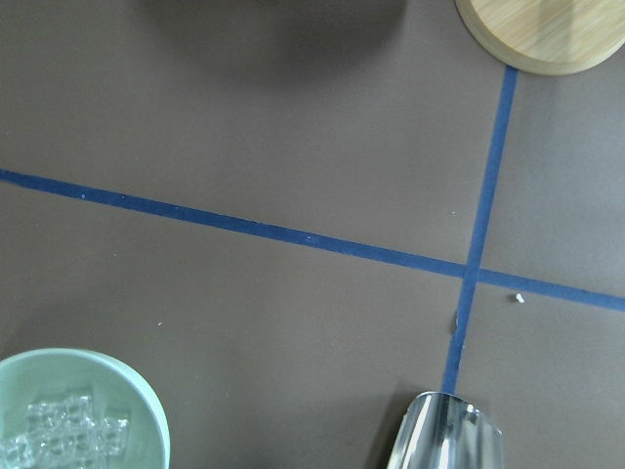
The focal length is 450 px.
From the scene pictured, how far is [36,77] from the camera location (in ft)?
1.077

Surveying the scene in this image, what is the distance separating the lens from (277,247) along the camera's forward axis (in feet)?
1.085

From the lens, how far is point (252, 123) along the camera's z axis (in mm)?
333

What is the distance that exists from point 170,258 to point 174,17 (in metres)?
0.178

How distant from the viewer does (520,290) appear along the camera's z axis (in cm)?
33.7

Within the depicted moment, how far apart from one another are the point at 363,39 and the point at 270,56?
7.2 centimetres

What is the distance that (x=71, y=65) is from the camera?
0.329 metres

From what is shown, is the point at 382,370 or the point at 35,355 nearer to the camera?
the point at 35,355

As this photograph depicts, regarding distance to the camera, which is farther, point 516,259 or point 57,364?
point 516,259

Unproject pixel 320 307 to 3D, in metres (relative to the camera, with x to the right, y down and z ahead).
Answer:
(0.005, 0.054, 0.330)

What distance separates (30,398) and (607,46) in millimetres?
488

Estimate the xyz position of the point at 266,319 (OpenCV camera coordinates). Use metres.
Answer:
(-0.035, 0.063, 0.329)

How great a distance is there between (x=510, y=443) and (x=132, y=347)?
28.5cm

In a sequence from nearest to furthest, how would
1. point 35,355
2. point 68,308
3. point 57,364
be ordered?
point 35,355, point 57,364, point 68,308

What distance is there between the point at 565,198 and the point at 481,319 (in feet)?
0.368

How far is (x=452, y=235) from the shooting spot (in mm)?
336

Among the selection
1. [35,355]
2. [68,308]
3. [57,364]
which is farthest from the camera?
[68,308]

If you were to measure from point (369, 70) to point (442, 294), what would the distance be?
0.576 ft

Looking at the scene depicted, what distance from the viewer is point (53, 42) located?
33.0 cm

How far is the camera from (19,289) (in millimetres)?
322

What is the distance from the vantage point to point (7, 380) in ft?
0.954

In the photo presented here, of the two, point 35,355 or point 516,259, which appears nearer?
point 35,355

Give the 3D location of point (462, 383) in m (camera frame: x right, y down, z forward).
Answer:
(0.109, 0.111, 0.333)
